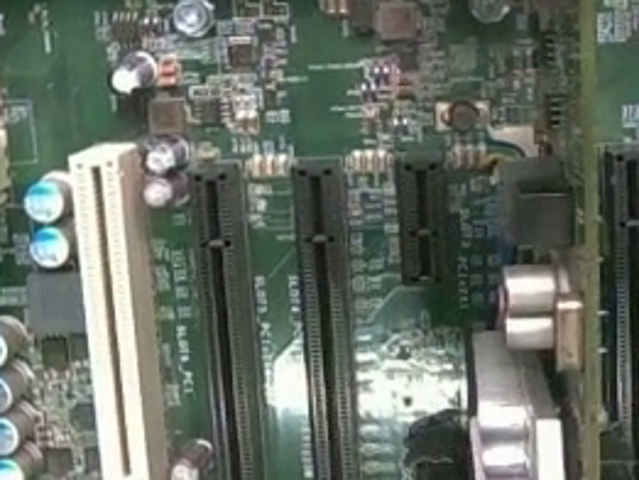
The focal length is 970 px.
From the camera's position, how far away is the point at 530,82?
0.189 meters

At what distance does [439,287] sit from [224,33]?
0.223 ft

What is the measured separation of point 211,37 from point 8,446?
0.309 feet

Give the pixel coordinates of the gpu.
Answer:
(583, 277)

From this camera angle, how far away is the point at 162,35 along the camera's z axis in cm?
19.7

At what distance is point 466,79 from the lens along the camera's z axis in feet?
0.625

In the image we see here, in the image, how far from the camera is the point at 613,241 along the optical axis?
18.9 cm

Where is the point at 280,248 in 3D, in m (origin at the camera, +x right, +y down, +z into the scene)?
(-0.007, 0.001, 0.203)

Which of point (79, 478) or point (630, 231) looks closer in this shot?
point (630, 231)

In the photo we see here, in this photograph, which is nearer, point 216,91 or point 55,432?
point 216,91

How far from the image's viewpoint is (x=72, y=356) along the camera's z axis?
215 millimetres

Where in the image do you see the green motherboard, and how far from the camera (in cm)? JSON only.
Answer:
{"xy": [348, 55], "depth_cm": 19.3}

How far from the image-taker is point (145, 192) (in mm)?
198

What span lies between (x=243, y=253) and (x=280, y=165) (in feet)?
0.065

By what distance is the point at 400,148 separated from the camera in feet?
0.641

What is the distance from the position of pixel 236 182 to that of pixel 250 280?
0.021 m

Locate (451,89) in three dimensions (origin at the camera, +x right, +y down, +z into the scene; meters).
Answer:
(0.027, -0.030, 0.191)

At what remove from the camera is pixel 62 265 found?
206 millimetres

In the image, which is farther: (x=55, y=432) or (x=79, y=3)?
(x=55, y=432)
